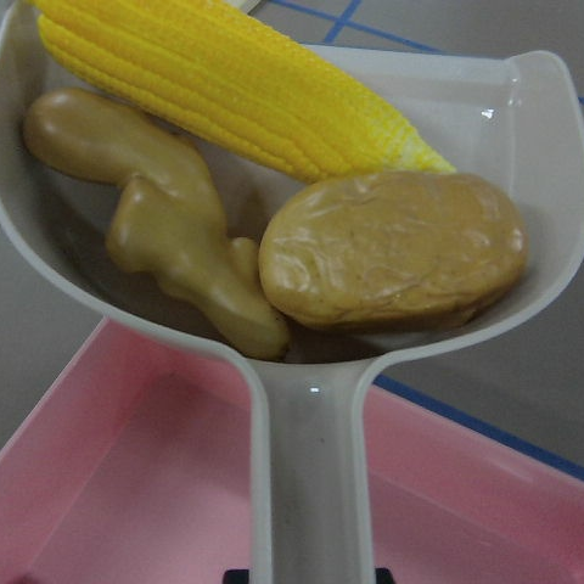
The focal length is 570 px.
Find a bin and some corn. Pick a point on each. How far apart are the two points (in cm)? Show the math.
Bin: at (121, 486), depth ≈ 37.8 cm
Corn: at (229, 85), depth ≈ 18.9 cm
Offset across the image ≈ 21.5 cm
Depth offset = 37.8 − 18.9 = 18.9 cm
Distance = √(offset across the image² + depth offset²) = √(21.5² + 18.9²) = 28.6 cm
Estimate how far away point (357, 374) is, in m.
0.146
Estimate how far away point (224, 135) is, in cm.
19.9
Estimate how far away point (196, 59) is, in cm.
18.8
